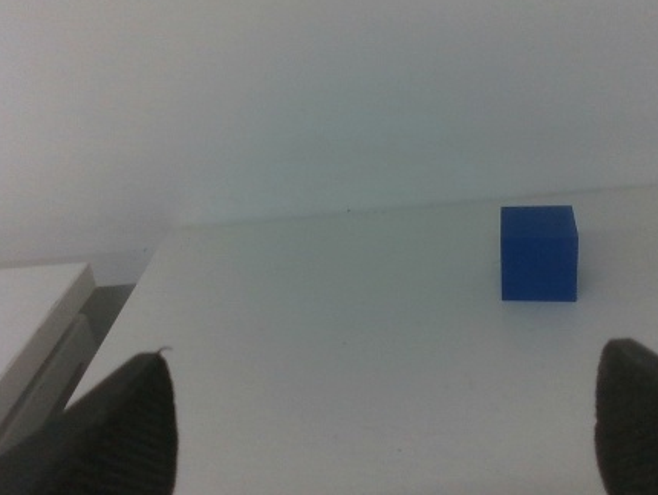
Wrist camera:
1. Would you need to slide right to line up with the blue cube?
yes
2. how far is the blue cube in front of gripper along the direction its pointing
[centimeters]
32.6 cm
